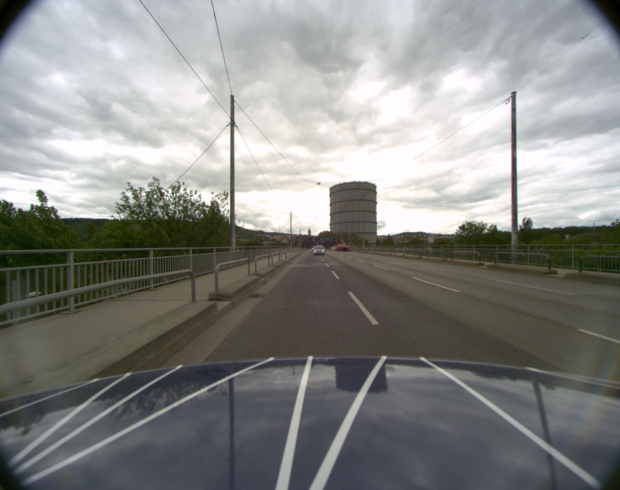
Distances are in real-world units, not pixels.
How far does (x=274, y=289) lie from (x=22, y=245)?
15497 millimetres

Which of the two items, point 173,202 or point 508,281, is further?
point 173,202

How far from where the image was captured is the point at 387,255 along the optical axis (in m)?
30.4

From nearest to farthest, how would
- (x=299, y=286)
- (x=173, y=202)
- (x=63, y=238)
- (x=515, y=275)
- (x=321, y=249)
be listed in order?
(x=299, y=286) → (x=515, y=275) → (x=173, y=202) → (x=63, y=238) → (x=321, y=249)

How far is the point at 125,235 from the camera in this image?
42.7 ft

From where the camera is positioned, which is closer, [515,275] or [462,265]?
[515,275]

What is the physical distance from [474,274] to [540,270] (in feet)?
13.9

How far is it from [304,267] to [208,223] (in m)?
7.16

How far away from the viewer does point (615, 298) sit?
246 inches

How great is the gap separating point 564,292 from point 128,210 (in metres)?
21.6

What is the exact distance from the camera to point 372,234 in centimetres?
5889

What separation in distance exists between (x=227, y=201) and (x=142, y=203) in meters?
6.07

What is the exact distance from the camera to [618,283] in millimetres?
7538

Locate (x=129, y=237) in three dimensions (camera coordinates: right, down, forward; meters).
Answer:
(-10.60, -0.55, 12.72)

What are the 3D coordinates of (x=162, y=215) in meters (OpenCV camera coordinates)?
(-8.80, -1.88, 12.87)

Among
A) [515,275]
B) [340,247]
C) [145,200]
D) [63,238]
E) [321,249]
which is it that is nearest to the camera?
[515,275]

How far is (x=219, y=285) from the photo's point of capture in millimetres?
8395

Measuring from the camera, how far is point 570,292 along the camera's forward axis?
7081 mm

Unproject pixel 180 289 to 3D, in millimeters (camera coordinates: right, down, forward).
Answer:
(-4555, 1476, 7581)

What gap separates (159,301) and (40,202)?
1588 centimetres

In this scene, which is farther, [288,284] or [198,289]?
[288,284]

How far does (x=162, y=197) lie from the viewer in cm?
1313

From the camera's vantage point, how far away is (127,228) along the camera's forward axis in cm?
1445
